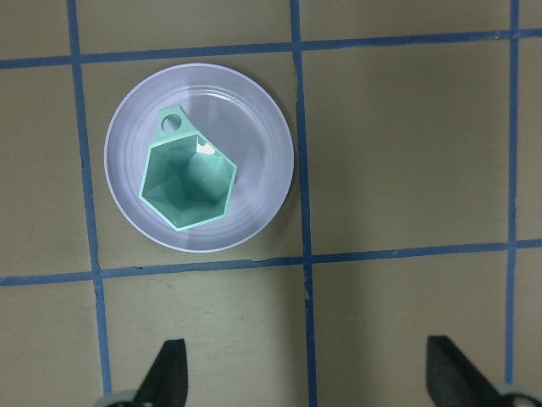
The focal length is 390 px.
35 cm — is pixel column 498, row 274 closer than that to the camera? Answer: no
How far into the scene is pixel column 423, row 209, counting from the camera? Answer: approximately 45.7 cm
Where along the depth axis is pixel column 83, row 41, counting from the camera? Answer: approximately 42.7 cm
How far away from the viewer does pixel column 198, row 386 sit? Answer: approximately 46.8 cm
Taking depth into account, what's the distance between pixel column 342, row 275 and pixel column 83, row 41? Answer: approximately 39.0 cm
